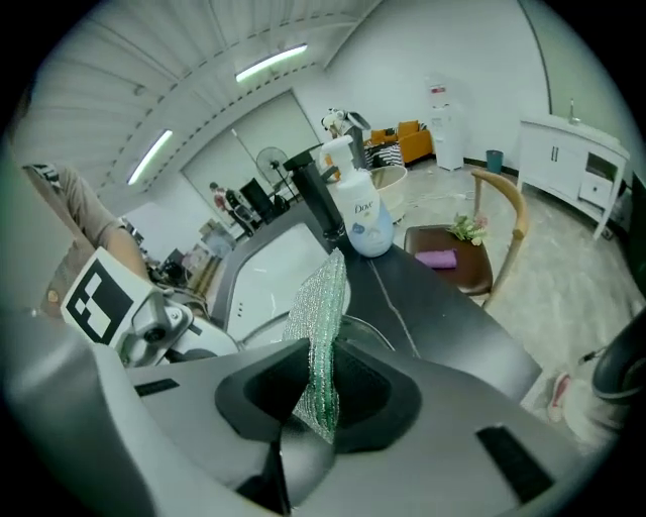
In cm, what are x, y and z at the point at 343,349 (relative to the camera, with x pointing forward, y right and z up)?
(8.2, 1.2, -5.1)

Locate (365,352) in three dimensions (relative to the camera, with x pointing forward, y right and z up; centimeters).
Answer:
(7.7, 2.4, -5.0)

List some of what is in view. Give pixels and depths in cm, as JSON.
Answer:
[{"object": "sponge", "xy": [321, 323], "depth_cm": 10.1}]

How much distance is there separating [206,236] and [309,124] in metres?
3.708

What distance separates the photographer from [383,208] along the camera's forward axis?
0.189 m

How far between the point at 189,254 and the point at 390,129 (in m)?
5.299

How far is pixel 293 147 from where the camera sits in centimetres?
315.7

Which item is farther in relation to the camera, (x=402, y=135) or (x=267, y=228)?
(x=402, y=135)

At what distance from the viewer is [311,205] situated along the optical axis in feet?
1.001

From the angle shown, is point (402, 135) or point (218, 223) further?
point (218, 223)

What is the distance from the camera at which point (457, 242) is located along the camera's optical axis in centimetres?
50.5

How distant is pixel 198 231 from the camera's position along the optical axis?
323.6 cm

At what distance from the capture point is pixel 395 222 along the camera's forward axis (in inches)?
55.70

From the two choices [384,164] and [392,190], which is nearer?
[392,190]

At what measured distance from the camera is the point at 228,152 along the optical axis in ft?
9.025

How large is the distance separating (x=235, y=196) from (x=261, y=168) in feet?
3.032

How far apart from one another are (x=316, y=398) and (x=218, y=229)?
4104mm

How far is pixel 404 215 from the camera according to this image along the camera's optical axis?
1.442m
